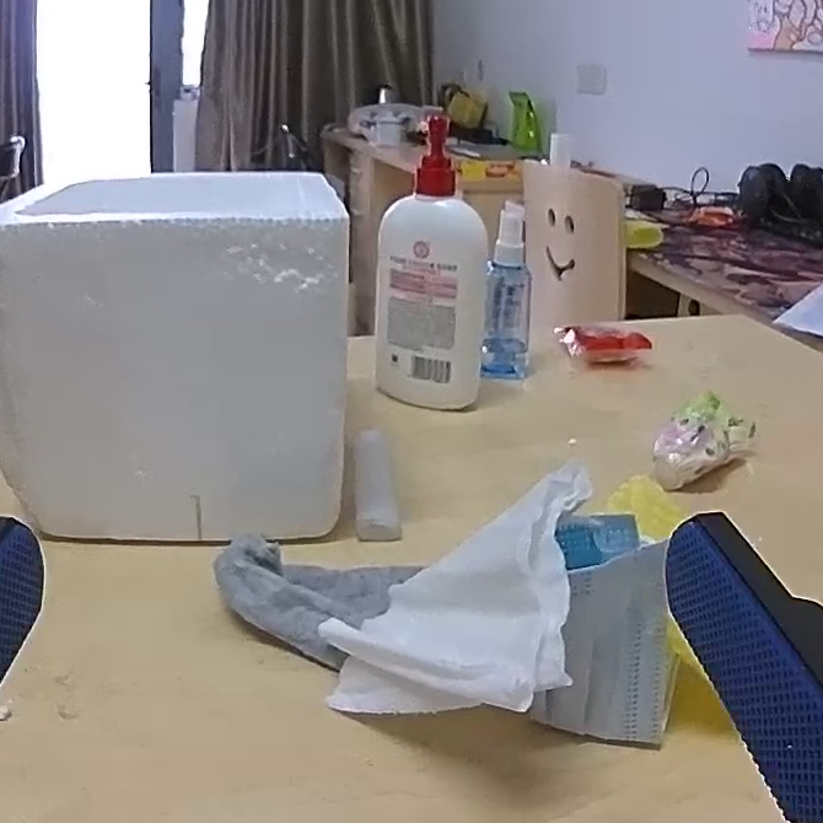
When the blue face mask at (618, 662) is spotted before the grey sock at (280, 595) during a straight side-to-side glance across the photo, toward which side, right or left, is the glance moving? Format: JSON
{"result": "left"}
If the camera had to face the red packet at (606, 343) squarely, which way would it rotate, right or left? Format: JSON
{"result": "right"}
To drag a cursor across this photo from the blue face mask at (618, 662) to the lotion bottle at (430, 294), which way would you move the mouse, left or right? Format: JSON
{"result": "left"}
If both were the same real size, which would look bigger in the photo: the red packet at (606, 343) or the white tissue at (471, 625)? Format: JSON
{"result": "the white tissue"}
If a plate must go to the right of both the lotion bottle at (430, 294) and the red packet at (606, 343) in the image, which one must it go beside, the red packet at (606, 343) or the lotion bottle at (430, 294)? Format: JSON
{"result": "the red packet"}
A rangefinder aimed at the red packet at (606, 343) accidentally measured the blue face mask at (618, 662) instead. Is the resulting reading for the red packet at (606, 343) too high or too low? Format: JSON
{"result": "too low"}
